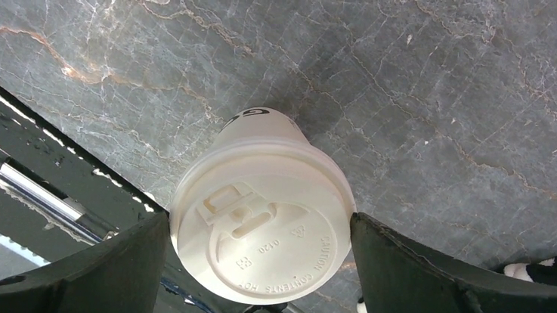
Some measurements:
The distance separating the grey table at x=435, y=90 and the takeout coffee at x=261, y=227 is roughly 7 inches.
Seen from the camera, the takeout coffee at x=261, y=227 lies at a depth of 5 inches.
A gripper closing on the takeout coffee at x=261, y=227 needs an opening of about 3 inches.
From the lens, the grey table at x=435, y=90 is about 9 inches away.
